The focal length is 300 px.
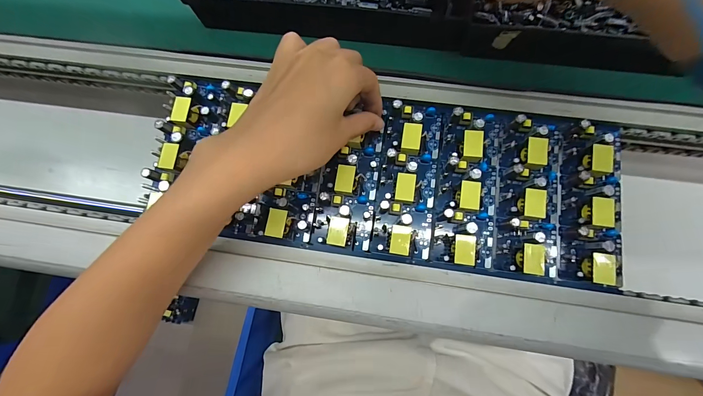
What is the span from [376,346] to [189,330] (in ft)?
2.52

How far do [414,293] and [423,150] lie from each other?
0.12m

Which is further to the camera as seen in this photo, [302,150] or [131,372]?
[131,372]

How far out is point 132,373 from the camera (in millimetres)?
771

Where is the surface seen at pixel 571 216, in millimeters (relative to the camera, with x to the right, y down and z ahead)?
(175, 15, 235)

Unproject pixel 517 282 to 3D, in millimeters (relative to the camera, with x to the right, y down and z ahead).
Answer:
(124, 63, 221)

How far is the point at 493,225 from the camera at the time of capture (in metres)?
0.24

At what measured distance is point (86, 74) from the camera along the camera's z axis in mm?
286

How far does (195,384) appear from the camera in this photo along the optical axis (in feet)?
2.94

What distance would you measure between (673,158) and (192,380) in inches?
45.34

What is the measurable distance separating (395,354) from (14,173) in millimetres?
564

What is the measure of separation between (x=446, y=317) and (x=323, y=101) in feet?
0.57

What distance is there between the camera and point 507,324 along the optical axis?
21.4cm

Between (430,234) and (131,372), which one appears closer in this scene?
(430,234)

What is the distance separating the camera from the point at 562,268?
230 millimetres

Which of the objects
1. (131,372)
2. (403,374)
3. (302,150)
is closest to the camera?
(302,150)

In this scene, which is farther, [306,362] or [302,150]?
[306,362]

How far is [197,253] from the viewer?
187 millimetres

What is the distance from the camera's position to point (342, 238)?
22.6cm

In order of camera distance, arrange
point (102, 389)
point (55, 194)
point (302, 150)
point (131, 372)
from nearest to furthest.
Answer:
1. point (302, 150)
2. point (102, 389)
3. point (55, 194)
4. point (131, 372)

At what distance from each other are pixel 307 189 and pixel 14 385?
0.699ft

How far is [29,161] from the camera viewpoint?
1.373 feet

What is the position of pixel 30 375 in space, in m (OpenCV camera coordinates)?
(-0.186, 0.103, 0.171)
